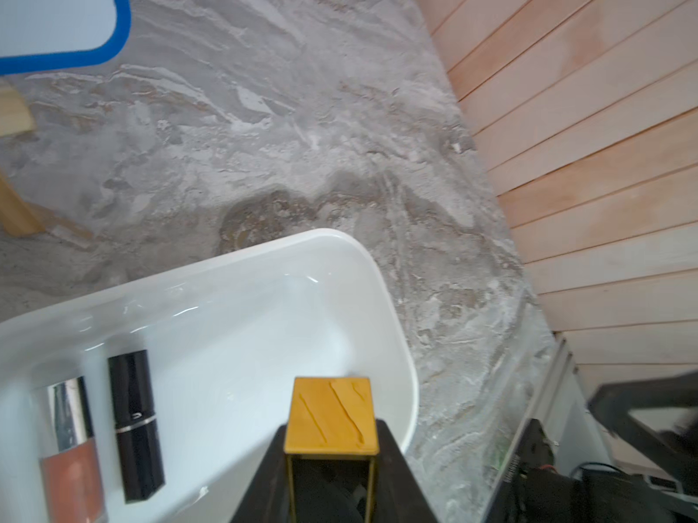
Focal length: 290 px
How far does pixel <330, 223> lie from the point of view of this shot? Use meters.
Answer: 0.301 m
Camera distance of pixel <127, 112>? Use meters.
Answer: 0.205 m
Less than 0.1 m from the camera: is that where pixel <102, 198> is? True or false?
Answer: false
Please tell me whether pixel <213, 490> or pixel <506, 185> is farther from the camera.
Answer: pixel <506, 185>
